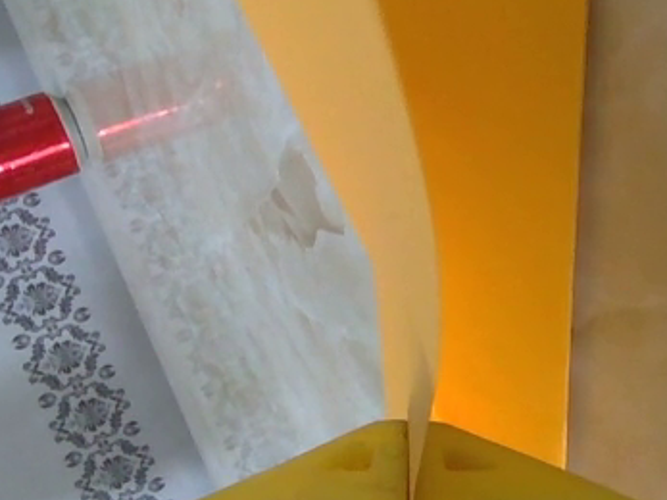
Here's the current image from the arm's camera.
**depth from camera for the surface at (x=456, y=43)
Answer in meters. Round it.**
0.10 m or so.

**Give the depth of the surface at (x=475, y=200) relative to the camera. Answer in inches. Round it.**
That's 4 in.

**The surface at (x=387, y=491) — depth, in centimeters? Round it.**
7 cm.

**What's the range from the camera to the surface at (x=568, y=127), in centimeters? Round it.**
Depth: 10 cm.

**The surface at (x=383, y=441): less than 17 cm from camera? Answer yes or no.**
Yes

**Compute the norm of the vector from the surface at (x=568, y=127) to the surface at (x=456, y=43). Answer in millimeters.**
It's about 19 mm.

